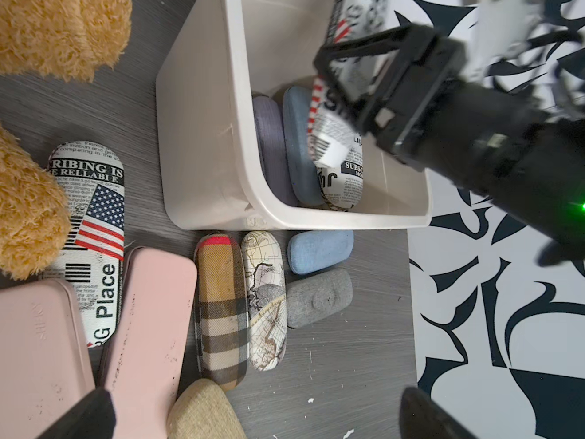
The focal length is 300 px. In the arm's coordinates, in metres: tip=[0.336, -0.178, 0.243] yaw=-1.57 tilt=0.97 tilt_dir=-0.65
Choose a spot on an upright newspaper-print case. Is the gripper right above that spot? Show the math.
Upright newspaper-print case: at (359, 10)
Spot straight below the gripper: (91, 355)
Error right in the picture ≈ 0.126 m
Error up in the picture ≈ 0.253 m
Picture right, in the arm's axes = (cos(yaw), sin(yaw)) = (cos(-1.57), sin(-1.57)) = (0.001, -1.000)
Picture up, in the arm's axes = (-sin(yaw), cos(yaw)) = (1.000, 0.001)
Move = error right × picture right + error up × picture up = 0.126 × (0.001, -1.000) + 0.253 × (1.000, 0.001) = (0.253, -0.126) m
Goal = tip + move = (0.336, -0.178) + (0.253, -0.126) = (0.589, -0.304) m
Distance to move = √(0.253² + (-0.126)²) = 0.283 m
Lined up (within 0.02 m)? 0.283 ≥ 0.02, so no
